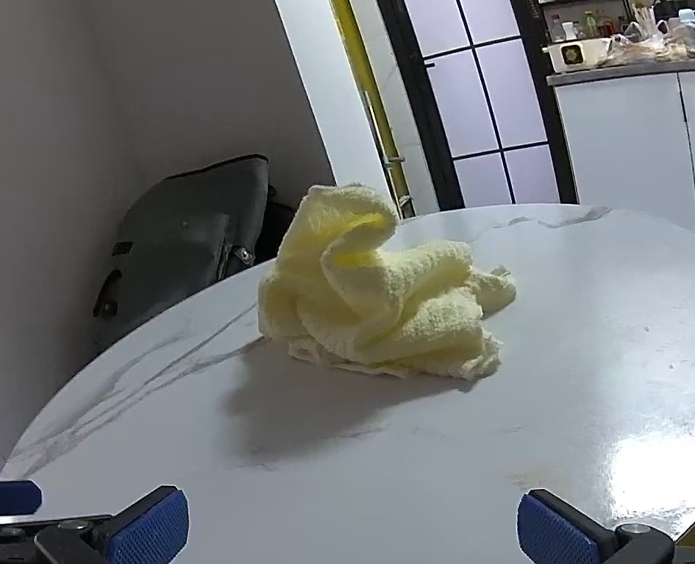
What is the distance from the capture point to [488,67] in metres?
2.42

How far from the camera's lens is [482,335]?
28.5 centimetres

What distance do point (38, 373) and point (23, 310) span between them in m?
0.12

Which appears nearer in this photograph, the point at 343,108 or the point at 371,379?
the point at 371,379

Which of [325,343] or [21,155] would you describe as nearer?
[325,343]

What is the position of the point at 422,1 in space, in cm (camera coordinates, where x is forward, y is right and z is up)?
(239.2, 34.9, 137.8)

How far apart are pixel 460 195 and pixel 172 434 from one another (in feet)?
8.44

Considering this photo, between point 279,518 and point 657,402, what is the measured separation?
173 mm

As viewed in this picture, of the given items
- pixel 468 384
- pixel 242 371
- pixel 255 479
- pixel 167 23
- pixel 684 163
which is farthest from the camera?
pixel 684 163

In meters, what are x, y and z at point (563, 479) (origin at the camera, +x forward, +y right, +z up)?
(0.186, 0.083, -0.073)

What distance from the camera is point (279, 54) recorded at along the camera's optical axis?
37.97 inches

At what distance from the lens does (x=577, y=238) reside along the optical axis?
426 mm

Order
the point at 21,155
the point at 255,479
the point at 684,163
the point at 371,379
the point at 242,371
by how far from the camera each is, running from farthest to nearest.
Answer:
the point at 684,163, the point at 21,155, the point at 242,371, the point at 371,379, the point at 255,479

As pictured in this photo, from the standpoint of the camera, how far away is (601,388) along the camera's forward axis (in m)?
0.23

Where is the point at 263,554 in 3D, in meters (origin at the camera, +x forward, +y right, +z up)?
(0.196, -0.034, -0.107)

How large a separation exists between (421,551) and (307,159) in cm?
92.5

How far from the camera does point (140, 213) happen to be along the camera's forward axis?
1037mm

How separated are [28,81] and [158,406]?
3.060ft

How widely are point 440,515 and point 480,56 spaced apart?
101.66 inches

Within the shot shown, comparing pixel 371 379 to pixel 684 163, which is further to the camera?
pixel 684 163

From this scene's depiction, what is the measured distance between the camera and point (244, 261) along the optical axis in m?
0.91

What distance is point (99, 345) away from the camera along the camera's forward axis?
945 millimetres

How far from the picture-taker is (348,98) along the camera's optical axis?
1.15 metres
